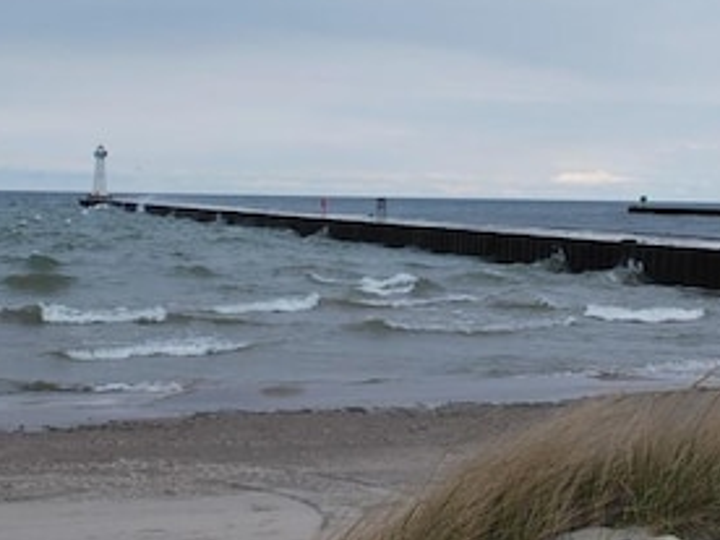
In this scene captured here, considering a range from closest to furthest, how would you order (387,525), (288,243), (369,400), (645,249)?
(387,525), (369,400), (645,249), (288,243)

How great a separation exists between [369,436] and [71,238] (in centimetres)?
3344

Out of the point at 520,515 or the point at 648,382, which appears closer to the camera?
the point at 520,515

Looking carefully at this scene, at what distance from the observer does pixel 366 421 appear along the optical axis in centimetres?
1226

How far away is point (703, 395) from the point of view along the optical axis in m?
6.48

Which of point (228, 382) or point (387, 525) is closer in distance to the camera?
point (387, 525)

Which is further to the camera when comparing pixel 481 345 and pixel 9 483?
pixel 481 345

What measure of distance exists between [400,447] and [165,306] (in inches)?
491

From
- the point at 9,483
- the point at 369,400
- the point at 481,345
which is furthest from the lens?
the point at 481,345

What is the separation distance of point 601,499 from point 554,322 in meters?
17.6

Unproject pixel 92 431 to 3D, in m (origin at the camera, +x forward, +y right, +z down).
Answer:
(11.58, -2.29, 1.38)

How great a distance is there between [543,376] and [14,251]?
74.8 feet

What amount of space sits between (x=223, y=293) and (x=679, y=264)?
1285 centimetres

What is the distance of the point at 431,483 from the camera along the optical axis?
5241 millimetres

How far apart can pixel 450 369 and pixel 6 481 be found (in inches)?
316

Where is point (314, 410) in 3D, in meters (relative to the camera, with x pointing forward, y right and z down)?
(12.99, -0.44, 1.36)

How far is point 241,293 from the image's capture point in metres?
25.3

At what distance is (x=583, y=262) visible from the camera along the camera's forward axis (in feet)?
121

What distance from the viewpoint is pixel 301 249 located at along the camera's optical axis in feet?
143

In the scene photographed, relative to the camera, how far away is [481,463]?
195 inches

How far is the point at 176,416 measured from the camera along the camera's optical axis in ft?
41.4

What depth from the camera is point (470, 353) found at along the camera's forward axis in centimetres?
1789

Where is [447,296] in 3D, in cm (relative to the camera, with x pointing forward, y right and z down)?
(2680, 177, 52)
